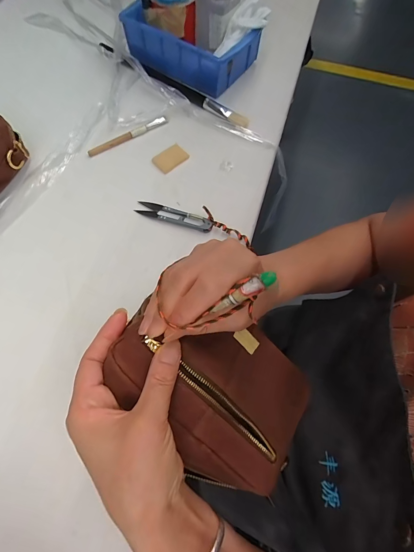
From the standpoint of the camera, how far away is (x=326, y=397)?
282mm

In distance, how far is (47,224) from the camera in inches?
15.04

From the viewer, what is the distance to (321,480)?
0.801 ft

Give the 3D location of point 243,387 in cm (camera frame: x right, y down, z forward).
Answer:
(3.1, 9.5, 25.0)

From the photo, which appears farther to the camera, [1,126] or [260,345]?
[1,126]

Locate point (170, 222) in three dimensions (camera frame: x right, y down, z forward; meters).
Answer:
(-0.046, -0.068, 0.374)

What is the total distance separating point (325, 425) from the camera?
0.268 metres

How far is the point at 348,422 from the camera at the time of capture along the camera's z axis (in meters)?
0.251

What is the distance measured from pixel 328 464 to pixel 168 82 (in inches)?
21.35

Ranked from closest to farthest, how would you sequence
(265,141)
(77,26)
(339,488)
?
(339,488) → (265,141) → (77,26)

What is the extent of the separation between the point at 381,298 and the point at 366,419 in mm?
110

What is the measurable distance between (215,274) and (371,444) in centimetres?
18.0

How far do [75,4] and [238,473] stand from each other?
0.826 meters

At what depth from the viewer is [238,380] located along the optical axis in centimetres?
25.1

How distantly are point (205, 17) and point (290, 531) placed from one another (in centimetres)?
72.1

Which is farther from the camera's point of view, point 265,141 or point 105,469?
point 265,141

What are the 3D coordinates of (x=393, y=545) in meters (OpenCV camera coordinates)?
(0.114, 0.166, 0.181)

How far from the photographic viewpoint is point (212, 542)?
0.205 metres

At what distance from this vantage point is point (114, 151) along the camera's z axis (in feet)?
1.379

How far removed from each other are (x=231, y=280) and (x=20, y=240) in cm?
31.4

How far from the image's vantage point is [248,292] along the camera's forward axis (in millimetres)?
191

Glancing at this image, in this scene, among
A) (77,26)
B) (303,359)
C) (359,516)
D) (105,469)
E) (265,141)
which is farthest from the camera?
(77,26)
